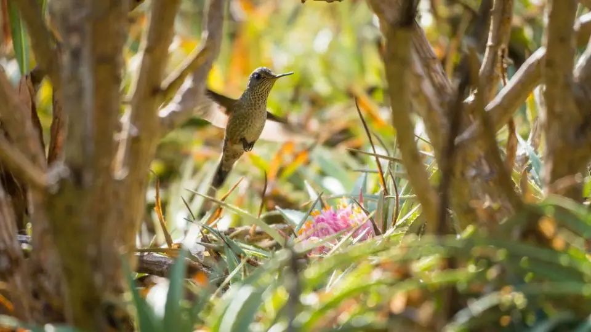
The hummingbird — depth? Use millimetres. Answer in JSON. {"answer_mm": 946}
